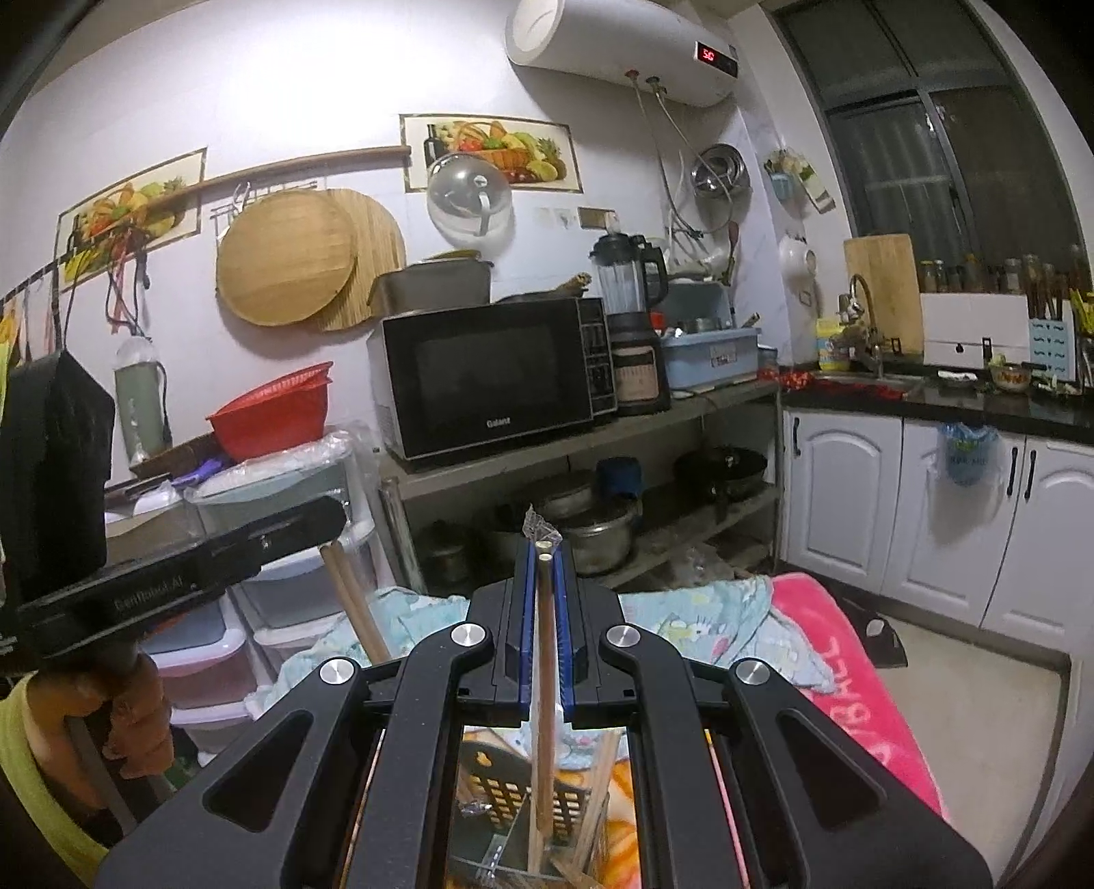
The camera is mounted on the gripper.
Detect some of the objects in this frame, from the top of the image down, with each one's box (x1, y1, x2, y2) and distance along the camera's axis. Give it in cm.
round wooden cutting board: [217, 189, 356, 326], 82.2 cm
round wooden cutting board: [313, 189, 405, 332], 93.6 cm
blender: [590, 232, 671, 415], 93.9 cm
metal pot: [369, 257, 491, 316], 73.2 cm
black microwave: [368, 297, 617, 461], 73.8 cm
metal pot: [680, 317, 726, 334], 114.5 cm
blue plastic storage box: [661, 328, 760, 390], 112.3 cm
red plastic basket: [208, 362, 332, 461], 66.1 cm
metal pot: [673, 447, 767, 514], 122.2 cm
metal pot: [518, 470, 596, 525], 100.1 cm
metal pot: [559, 498, 640, 576], 93.1 cm
metal pot: [416, 521, 472, 585], 101.0 cm
metal pot: [482, 529, 526, 565], 104.6 cm

